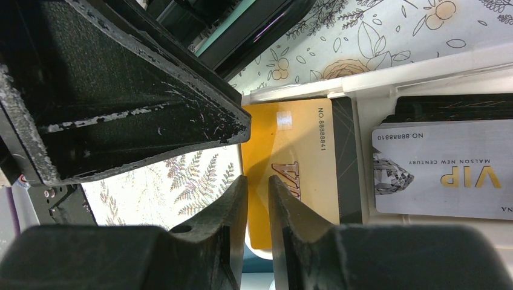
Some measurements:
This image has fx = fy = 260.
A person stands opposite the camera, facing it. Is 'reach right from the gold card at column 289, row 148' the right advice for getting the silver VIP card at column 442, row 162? No
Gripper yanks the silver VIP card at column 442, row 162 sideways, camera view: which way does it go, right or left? Left
